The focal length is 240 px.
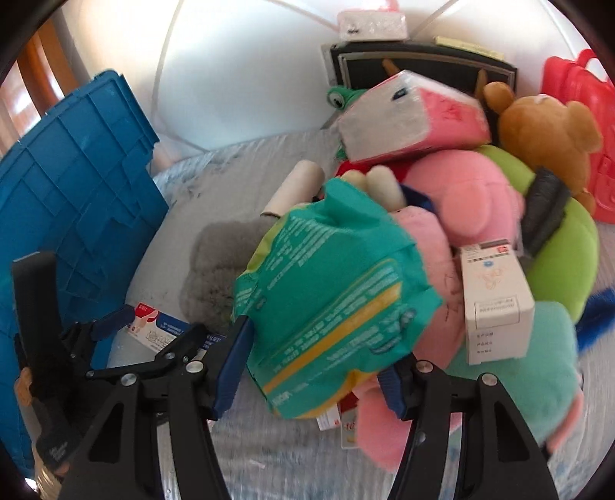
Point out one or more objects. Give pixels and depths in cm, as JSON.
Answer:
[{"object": "crinkly green packet", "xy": [326, 288], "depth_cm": 8.6}]

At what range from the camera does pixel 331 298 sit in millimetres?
85

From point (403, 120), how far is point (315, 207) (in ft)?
0.277

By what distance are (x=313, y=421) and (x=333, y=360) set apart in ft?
0.410

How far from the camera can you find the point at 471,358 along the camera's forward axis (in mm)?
81

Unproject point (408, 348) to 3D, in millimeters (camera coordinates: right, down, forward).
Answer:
(35, 31, 72)

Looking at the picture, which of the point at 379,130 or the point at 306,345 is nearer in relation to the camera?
the point at 306,345

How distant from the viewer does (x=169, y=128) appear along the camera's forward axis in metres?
0.466

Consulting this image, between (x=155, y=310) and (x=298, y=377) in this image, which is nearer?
(x=298, y=377)

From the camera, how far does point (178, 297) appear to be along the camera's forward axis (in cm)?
27.6

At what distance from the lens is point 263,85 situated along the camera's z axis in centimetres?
36.6

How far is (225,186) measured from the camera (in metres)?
0.390

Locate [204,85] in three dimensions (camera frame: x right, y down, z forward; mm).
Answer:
(-220, -373, 368)

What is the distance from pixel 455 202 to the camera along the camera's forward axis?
0.374 ft

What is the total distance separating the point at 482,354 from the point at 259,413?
7.28 inches

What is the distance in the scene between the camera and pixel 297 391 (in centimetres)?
10.0

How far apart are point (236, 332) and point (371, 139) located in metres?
0.149

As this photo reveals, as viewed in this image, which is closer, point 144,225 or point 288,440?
point 288,440
